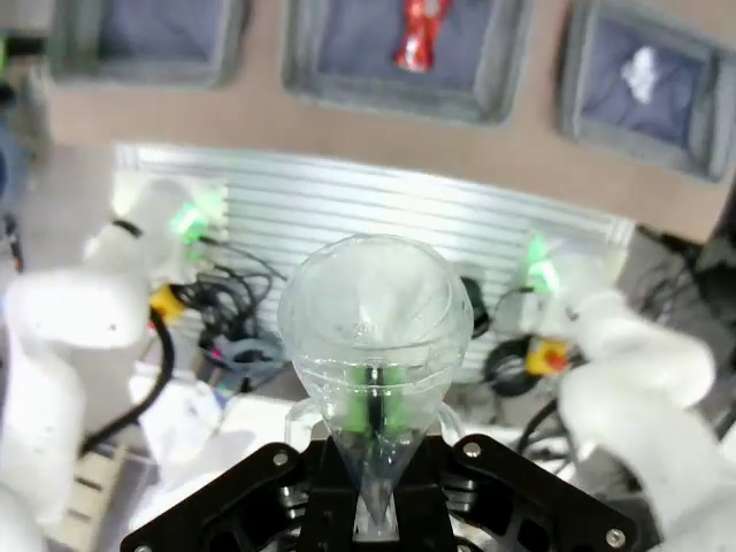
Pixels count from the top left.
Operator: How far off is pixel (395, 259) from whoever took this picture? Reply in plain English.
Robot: The distance from the camera to pixel (395, 259) comes out to 119 millimetres.
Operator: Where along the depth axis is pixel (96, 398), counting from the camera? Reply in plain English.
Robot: Pixel (96, 398) is at a depth of 2238 millimetres.
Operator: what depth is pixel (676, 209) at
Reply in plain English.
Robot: From the lens, pixel (676, 209) is about 574 millimetres away.
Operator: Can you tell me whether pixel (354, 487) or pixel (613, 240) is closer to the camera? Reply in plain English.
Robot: Of pixel (354, 487) and pixel (613, 240), the lower depth value goes to pixel (354, 487).
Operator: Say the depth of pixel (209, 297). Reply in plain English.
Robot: The camera is separated from pixel (209, 297) by 848 millimetres.
